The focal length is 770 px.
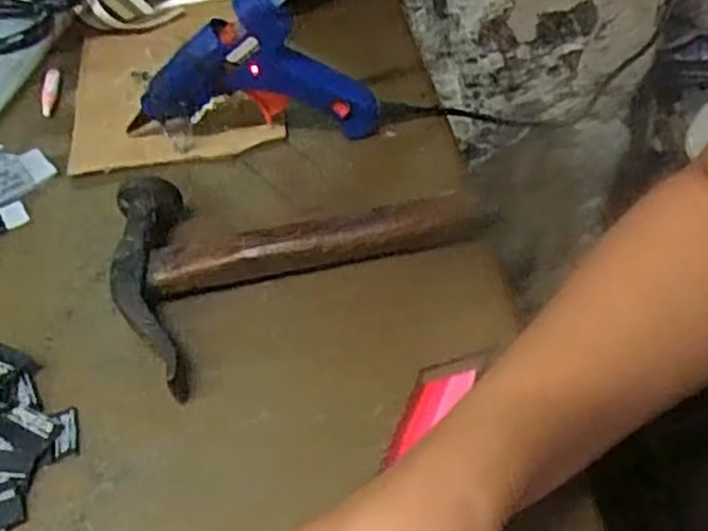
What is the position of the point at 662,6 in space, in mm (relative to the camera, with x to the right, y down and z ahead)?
(237, -198, 574)

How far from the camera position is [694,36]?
2.464 feet

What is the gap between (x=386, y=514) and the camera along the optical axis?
23.5 cm

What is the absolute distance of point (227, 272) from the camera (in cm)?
38.1

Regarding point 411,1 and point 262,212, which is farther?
point 411,1

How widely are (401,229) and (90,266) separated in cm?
16.5

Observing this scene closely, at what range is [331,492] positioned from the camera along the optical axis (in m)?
0.320

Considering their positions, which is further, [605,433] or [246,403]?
[246,403]

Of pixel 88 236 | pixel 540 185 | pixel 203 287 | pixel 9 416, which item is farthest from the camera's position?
pixel 540 185

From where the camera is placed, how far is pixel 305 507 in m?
0.317

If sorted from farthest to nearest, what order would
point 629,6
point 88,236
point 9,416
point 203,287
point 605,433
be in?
point 629,6 → point 88,236 → point 203,287 → point 9,416 → point 605,433

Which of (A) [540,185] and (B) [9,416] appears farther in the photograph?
(A) [540,185]

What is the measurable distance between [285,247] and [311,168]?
83mm

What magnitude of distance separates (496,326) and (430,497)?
14.2cm

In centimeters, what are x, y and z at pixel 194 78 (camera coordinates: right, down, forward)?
(-8.6, -10.2, 41.8)

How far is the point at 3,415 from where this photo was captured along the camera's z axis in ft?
1.123

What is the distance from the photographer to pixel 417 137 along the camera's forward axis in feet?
1.513

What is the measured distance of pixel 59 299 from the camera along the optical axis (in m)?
0.401

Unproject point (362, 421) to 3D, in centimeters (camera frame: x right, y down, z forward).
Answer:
(0.4, 6.7, 34.0)

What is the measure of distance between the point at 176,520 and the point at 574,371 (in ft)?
0.548

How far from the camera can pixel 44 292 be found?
405 mm

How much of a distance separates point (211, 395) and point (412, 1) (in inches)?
15.63

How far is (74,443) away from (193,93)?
194 mm
